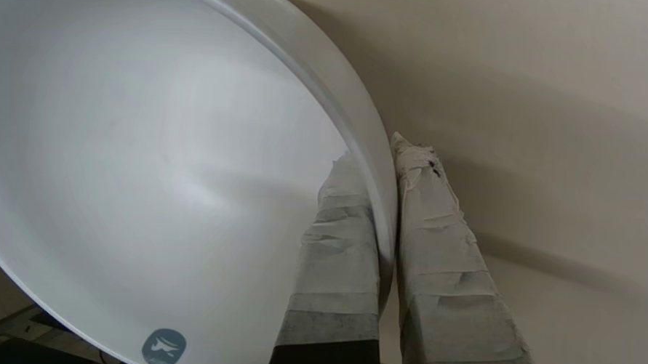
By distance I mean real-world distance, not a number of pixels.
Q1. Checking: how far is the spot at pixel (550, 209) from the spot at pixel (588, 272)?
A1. 3.2 cm.

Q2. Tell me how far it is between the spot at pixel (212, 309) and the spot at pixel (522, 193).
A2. 12.1 cm.

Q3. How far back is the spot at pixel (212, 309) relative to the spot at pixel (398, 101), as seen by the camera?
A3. 2.6 cm.

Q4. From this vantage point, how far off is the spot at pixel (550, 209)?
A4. 16.0 cm.

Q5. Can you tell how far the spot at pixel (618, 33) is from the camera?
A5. 13.1 cm.

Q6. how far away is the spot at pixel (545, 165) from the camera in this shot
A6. 15.3 cm.

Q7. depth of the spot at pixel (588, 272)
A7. 16.9 cm.

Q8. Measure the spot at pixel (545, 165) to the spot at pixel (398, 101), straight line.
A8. 5.4 cm.

